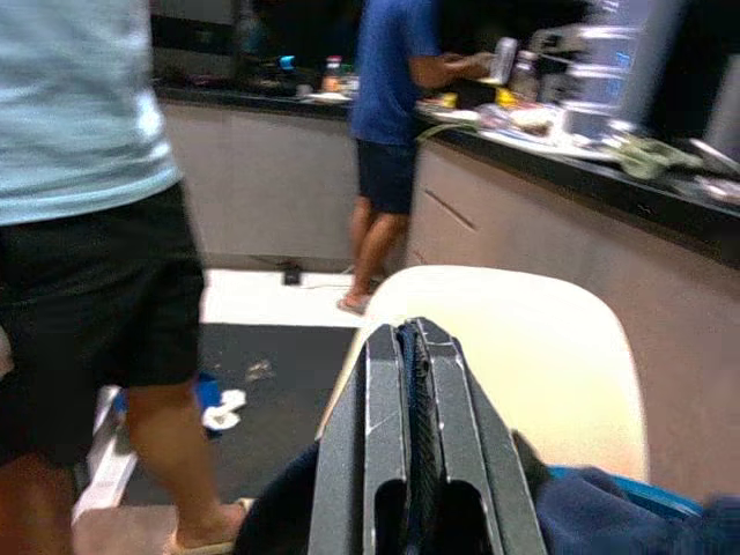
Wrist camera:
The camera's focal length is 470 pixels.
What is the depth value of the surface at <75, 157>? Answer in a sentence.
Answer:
From where the picture was taken, the surface at <75, 157> is about 54.3 cm away.
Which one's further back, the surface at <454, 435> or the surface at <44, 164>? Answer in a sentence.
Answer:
Comparing the surface at <454, 435> with the surface at <44, 164>, the object at greater depth is the surface at <44, 164>.
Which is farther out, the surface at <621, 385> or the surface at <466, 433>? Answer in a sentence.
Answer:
Between the surface at <621, 385> and the surface at <466, 433>, the object deeper in the scene is the surface at <621, 385>.
